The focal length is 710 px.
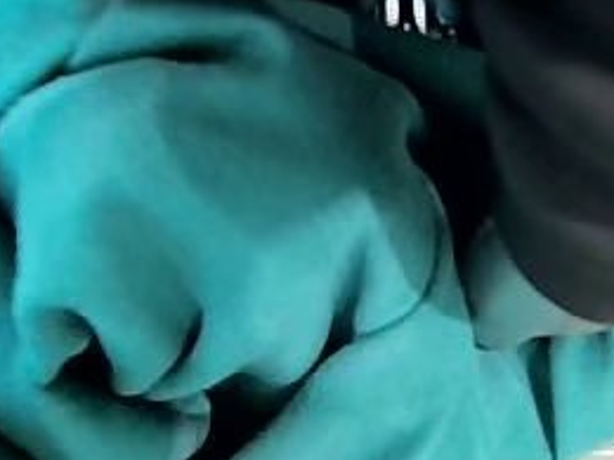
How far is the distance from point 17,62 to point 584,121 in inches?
2.42

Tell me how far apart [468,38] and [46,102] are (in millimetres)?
53

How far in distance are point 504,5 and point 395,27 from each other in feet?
0.101

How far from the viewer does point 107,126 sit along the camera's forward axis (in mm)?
77

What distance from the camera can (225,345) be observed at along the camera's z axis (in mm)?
77

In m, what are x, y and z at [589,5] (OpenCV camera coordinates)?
(0.024, -0.019, 0.059)

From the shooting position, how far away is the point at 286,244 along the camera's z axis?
0.255ft

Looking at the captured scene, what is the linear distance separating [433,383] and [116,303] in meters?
0.038

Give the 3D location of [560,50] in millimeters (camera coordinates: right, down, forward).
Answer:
(23, -16, 63)

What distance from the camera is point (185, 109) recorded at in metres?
0.078

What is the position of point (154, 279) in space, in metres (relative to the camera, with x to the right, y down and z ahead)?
(-0.015, 0.005, 0.076)

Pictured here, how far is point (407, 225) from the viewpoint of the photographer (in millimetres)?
84

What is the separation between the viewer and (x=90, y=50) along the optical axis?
84mm

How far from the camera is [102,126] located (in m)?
0.077

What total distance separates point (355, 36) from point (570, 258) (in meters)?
0.039

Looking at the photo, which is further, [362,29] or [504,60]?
[362,29]

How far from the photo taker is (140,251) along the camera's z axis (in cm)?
7.5

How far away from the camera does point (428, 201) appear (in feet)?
0.282
